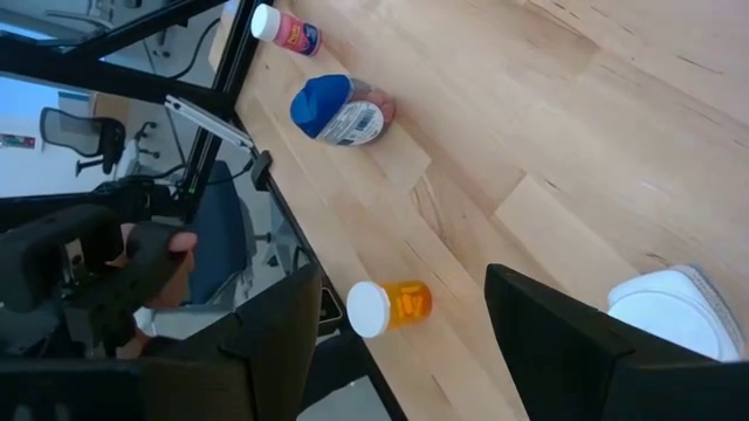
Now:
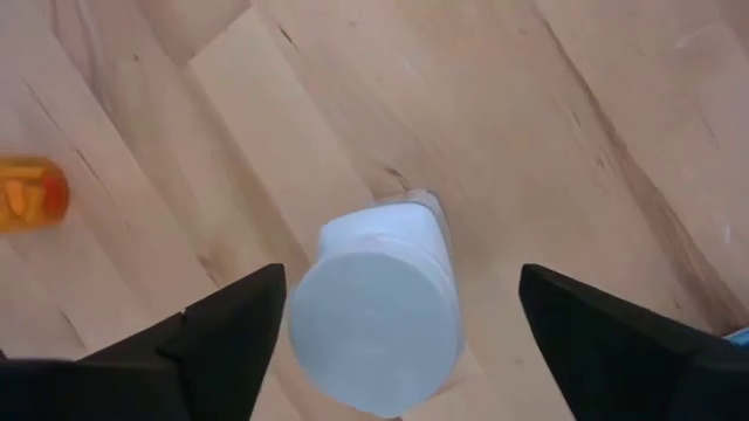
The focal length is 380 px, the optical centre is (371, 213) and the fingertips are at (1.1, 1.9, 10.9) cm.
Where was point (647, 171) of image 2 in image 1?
out of view
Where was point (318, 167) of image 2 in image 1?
[593, 261]
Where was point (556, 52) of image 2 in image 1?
out of view
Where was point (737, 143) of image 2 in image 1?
out of view
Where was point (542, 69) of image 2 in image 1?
out of view
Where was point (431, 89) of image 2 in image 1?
[671, 196]
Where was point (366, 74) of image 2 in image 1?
[616, 196]
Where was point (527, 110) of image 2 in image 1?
out of view
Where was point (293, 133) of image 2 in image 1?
[570, 243]
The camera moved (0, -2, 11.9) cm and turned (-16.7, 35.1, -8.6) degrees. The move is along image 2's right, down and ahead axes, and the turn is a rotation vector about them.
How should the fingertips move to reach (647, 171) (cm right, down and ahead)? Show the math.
In image 1: out of view, so can't triangulate
Depth by eye ≈ 14.4 cm
Right of the camera = (x − centre x) × depth / focal length = (647 − 371) × 14.4 / 380 = 10.5 cm
Down from the camera = (y − centre y) × depth / focal length = (171 − 213) × 14.4 / 380 = -1.6 cm
Offset = (right, down, depth) − fingertips = (10.5, -1.6, 14.4) − (1.1, 1.9, 10.9) = (9.4, -3.5, 3.5) cm
Between the fingers? no
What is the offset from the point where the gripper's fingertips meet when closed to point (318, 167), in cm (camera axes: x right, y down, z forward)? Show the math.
In image 1: (593, 261)
Lens distortion: small, but the shift is too small to rely on once the turn is undone
Depth by eye ≈ 16.9 cm
Right of the camera = (x − centre x) × depth / focal length = (318 − 371) × 16.9 / 380 = -2.4 cm
Down from the camera = (y − centre y) × depth / focal length = (167 − 213) × 16.9 / 380 = -2.0 cm
Offset = (right, down, depth) − fingertips = (-2.4, -2.0, 16.9) − (1.1, 1.9, 10.9) = (-3.5, -3.9, 6.0) cm
Between the fingers? no
